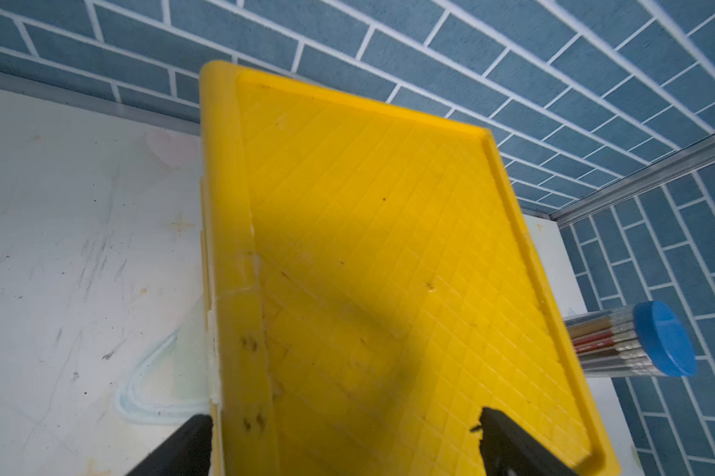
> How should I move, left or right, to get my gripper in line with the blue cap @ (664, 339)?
right
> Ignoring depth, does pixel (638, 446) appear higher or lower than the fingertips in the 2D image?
lower
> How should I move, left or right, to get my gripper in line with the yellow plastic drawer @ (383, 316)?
right
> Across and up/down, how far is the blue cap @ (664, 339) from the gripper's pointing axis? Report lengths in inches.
11.8 to the right and 3.7 down
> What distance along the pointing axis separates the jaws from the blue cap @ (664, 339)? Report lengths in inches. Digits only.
5.5
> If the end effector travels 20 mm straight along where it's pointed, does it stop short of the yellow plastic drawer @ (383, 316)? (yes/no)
yes
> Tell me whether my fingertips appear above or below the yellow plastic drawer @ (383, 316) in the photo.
below
